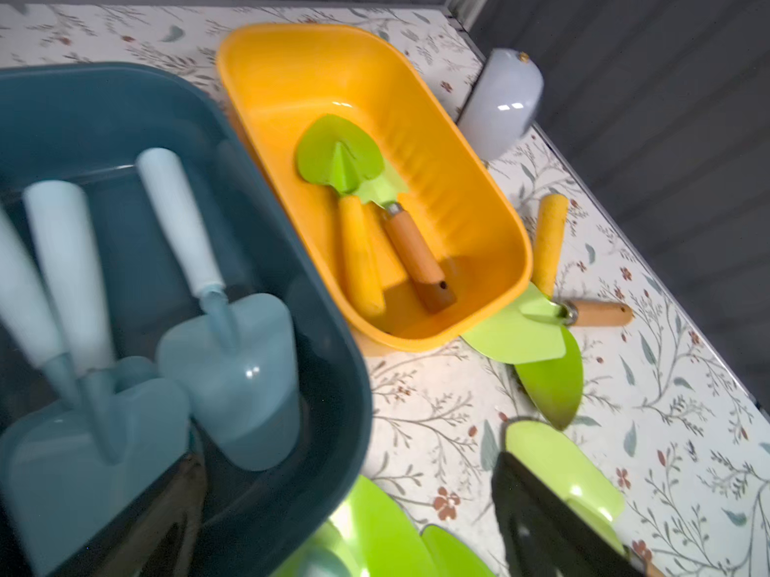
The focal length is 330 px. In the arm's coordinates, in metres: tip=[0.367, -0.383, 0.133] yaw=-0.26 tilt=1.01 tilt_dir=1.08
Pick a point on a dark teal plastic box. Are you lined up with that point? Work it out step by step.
Dark teal plastic box: at (21, 127)
Going straight down, the gripper lands at: (280, 472)
Gap right in the image ≈ -0.159 m
Gap up in the image ≈ 0.152 m
Image right, in the arm's axes = (cos(yaw), sin(yaw)) = (cos(-0.26), sin(-0.26)) = (0.966, -0.257)
Image up, in the arm's axes = (-sin(yaw), cos(yaw)) = (0.257, 0.966)
Move = gap right × image right + gap up × image up = -0.159 × (0.966, -0.257) + 0.152 × (0.257, 0.966) = (-0.115, 0.188) m
Goal = tip + move = (0.367, -0.383) + (-0.115, 0.188) = (0.252, -0.195) m
Length of the move = √((-0.115)² + 0.188²) = 0.220 m
Lined up (within 0.02 m)? 0.220 ≥ 0.02, so no
